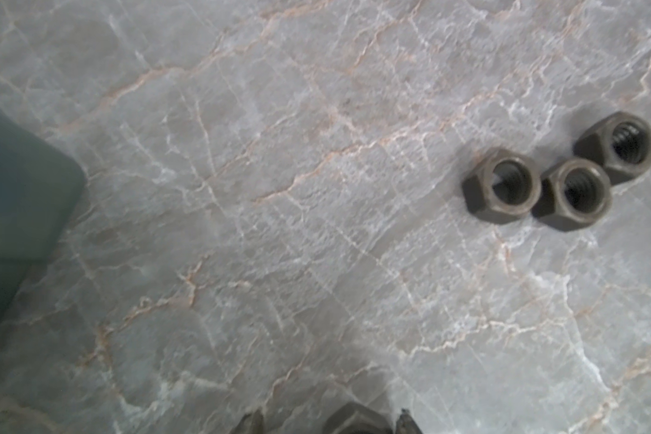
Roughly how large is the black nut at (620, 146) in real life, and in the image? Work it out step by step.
Real size ≈ 2.3 cm
Edge pixels: (594, 124), (646, 169)
Size in pixels = √((646 − 594)² + (169 − 124)²) = 69 px
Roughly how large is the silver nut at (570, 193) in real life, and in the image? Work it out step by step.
Real size ≈ 2.3 cm
Edge pixels: (542, 186), (610, 205)
Size in pixels = √((610 − 542)² + (205 − 186)²) = 71 px
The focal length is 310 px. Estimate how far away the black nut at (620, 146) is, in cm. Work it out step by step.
Depth = focal length × real size ÷ size in pixels = 310 × 2.3 ÷ 69 = 10.3 cm
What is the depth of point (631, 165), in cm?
10.7
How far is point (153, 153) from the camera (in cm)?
10.6
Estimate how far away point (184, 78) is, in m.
0.110
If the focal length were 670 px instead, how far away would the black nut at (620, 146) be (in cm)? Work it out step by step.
Depth = focal length × real size ÷ size in pixels = 670 × 2.3 ÷ 69 = 22.3 cm
